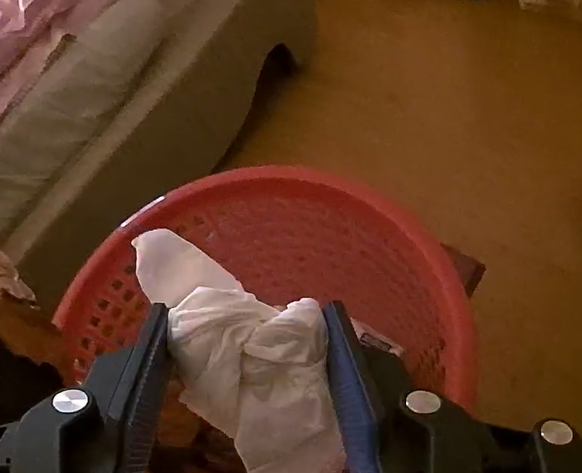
**Question:** What distance is there between the crumpled white tissue at [260, 386] and the basket at [289, 215]? (Unit: metres) No need to be exact.
**Answer:** 0.14 m

**Question:** If you measured straight from point [106, 456] to point [369, 449] with a ruler, what would you get? (Unit: metres) No need to be exact.
**Answer:** 0.04 m

**Question:** Give me the difference in range between the basket at [289, 215] and point [106, 456], the first being farther. (Unit: metres) No need to be exact.
**Answer:** 0.18 m

**Question:** Point [177, 320] is how far from the camera? (Unit: metres) No need to be exact.
**Answer:** 0.11 m

